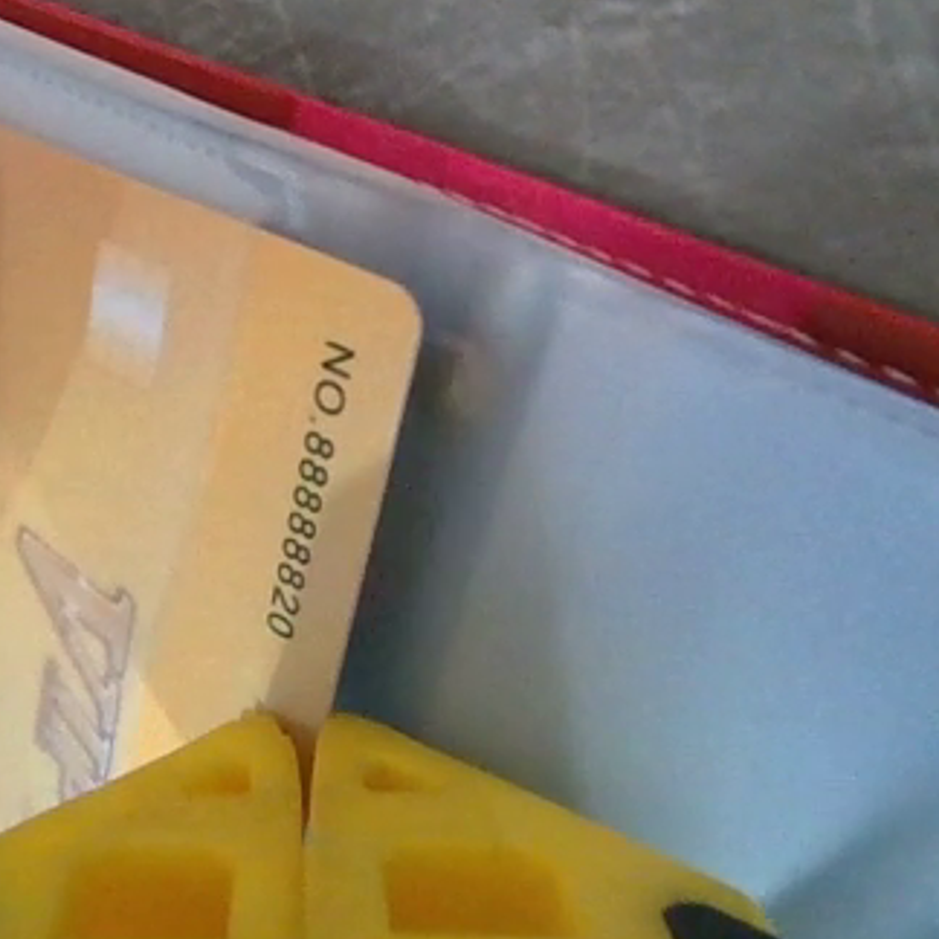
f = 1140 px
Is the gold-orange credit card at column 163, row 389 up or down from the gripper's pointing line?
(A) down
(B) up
B
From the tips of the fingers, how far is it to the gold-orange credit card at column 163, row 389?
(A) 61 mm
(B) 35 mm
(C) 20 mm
B
